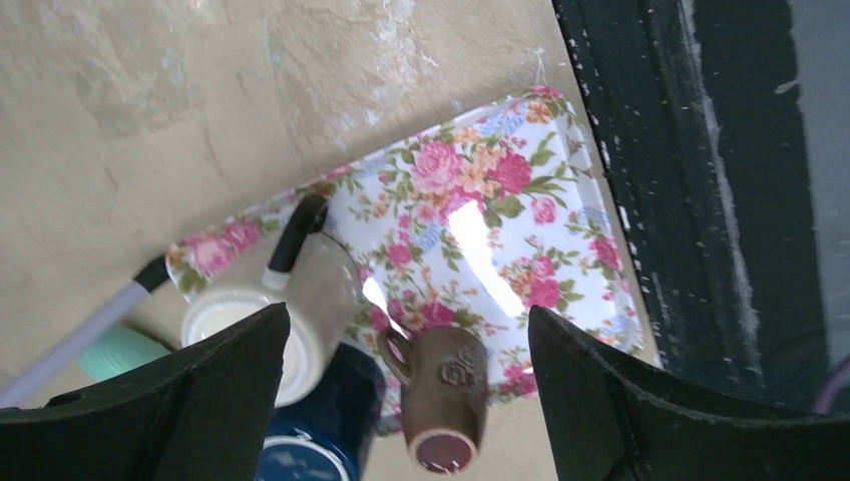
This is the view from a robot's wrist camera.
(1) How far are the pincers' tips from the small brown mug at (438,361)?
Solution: roughly 5.9 in
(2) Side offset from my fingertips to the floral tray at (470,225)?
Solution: 1.4 in to the right, roughly.
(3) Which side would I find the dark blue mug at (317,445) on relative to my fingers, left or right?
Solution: I'm going with left.
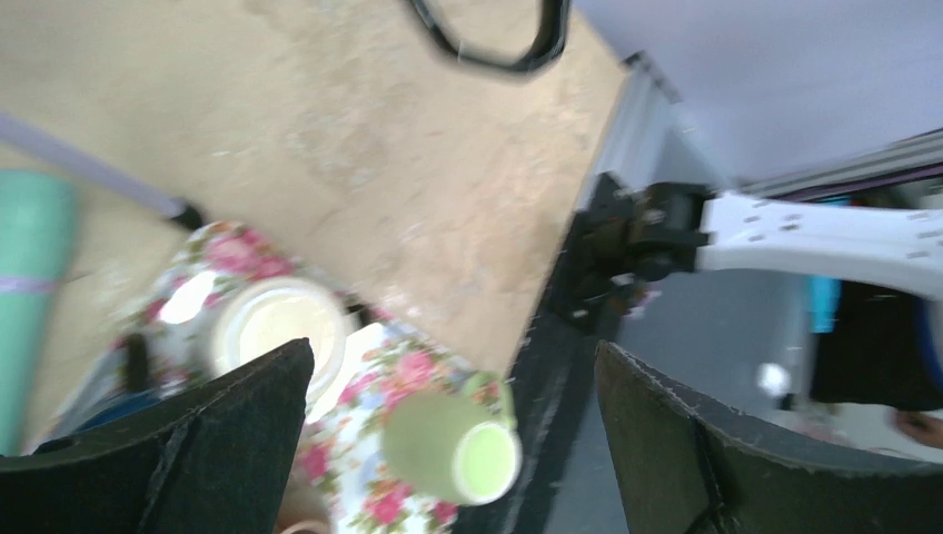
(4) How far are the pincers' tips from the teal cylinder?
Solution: roughly 11.0 in
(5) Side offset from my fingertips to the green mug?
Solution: 0.5 in to the left, roughly.
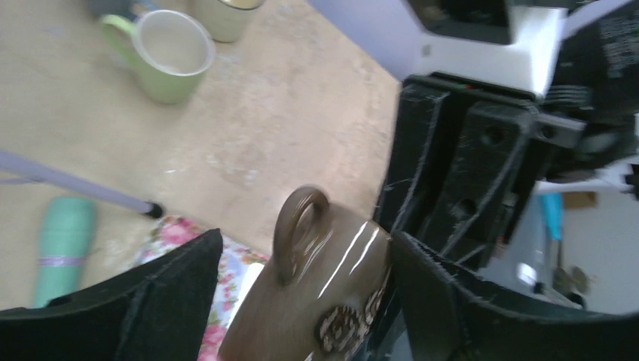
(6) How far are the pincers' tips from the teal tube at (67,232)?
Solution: roughly 11.9 in
